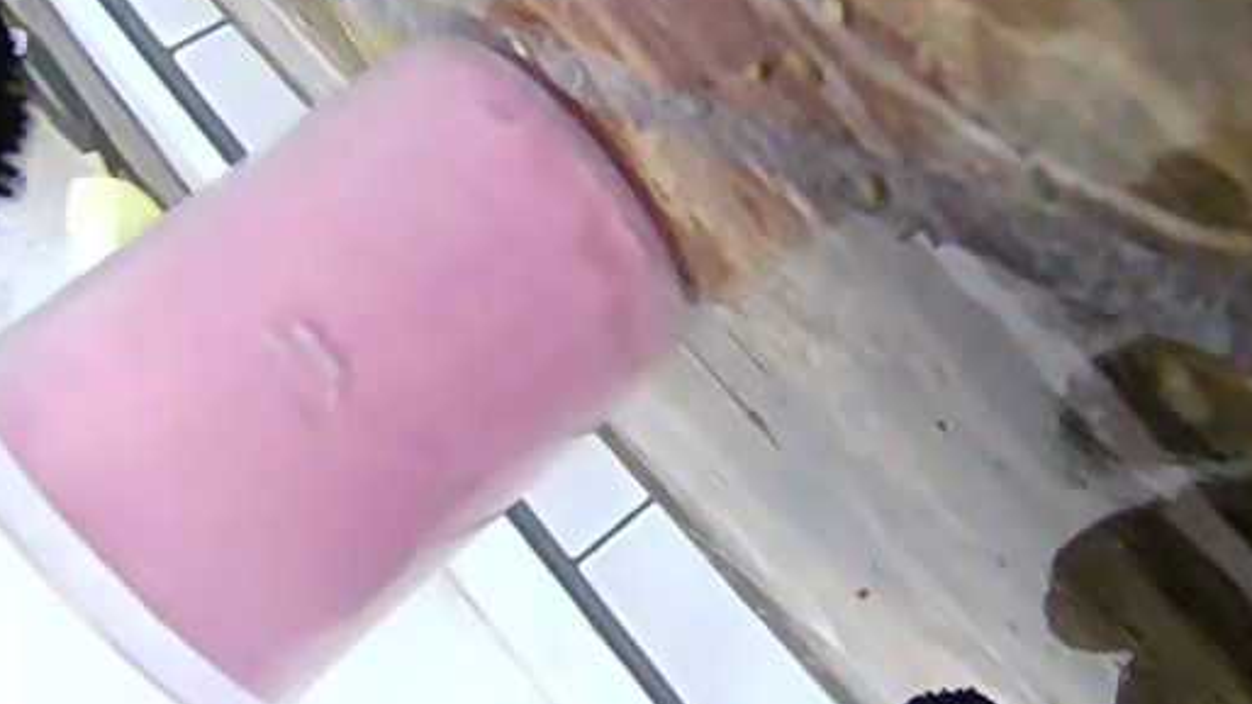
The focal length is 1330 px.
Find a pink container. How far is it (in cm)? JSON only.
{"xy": [276, 403], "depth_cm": 15.3}
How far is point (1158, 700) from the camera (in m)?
0.15
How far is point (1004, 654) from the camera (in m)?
0.19
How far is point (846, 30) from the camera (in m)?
0.11
